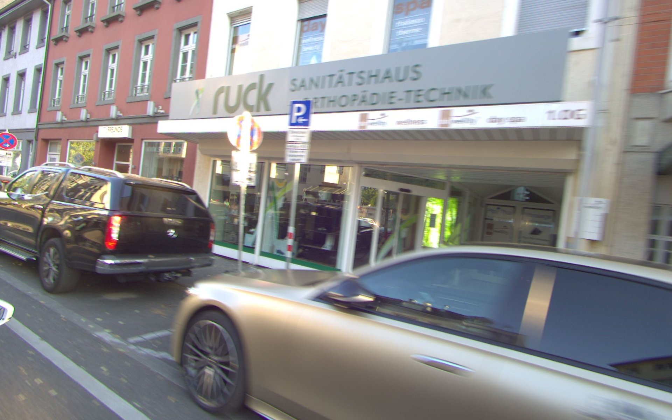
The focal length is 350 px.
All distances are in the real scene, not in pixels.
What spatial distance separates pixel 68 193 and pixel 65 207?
1.00ft

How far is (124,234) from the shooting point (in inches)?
173

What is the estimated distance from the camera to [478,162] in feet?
18.1

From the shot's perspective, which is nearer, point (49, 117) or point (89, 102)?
point (89, 102)

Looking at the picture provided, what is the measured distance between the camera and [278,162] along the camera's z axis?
819 centimetres

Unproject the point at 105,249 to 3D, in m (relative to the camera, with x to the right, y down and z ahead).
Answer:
(-2.89, 0.36, 4.30)

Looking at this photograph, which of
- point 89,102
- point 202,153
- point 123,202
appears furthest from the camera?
point 89,102

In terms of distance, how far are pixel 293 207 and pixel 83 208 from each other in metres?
8.96

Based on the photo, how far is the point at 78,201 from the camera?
15.6 ft

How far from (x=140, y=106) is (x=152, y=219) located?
29.1ft

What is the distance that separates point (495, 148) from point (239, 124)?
13.8 ft

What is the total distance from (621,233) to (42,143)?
69.4ft

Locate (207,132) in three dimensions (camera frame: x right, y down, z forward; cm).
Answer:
(-288, -185, 767)

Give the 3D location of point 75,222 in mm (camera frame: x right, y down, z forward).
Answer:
(-3434, 32, 4528)

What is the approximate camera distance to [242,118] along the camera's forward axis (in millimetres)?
5950

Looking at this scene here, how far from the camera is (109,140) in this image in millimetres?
12658

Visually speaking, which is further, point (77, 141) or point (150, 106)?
point (77, 141)

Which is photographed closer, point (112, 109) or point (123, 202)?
point (123, 202)

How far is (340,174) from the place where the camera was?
42.7 feet

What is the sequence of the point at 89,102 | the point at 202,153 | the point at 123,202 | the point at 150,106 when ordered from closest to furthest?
the point at 123,202 → the point at 202,153 → the point at 150,106 → the point at 89,102

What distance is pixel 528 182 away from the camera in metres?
6.23

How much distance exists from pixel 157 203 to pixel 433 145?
14.4ft

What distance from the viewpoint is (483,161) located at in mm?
5471
